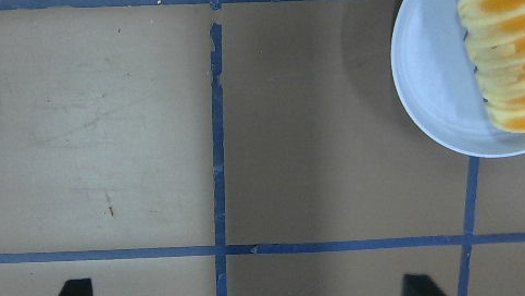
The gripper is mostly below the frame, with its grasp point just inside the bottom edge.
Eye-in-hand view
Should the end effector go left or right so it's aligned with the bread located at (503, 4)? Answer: Right, that's it.
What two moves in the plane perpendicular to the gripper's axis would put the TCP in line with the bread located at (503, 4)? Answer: Move the gripper 22.6 centimetres to the right and 11.3 centimetres up.
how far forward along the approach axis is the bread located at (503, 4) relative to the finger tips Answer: The bread located at (503, 4): 25.1 centimetres.
